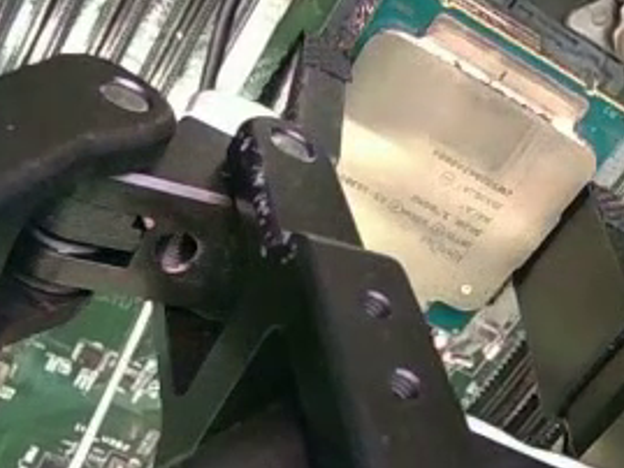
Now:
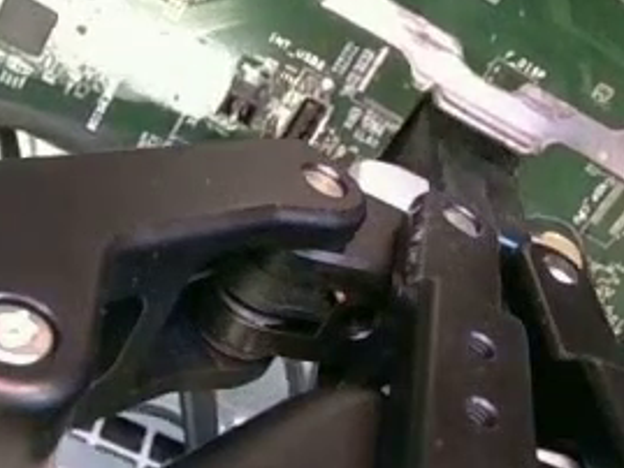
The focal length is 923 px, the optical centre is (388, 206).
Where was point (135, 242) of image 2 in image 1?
on the gripper
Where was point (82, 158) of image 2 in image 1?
on the gripper
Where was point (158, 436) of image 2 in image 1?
out of view
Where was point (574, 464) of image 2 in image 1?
on the gripper
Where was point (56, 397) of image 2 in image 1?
on the gripper
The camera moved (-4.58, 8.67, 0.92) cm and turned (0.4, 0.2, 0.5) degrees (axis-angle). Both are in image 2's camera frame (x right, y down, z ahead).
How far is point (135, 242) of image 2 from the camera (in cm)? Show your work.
Same point in image 1: it moves with the camera, so can't triangulate
Depth by eye: about 9.0 cm
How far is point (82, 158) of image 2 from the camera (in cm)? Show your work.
Same point in image 1: it moves with the camera, so can't triangulate
Depth by eye: about 9.7 cm
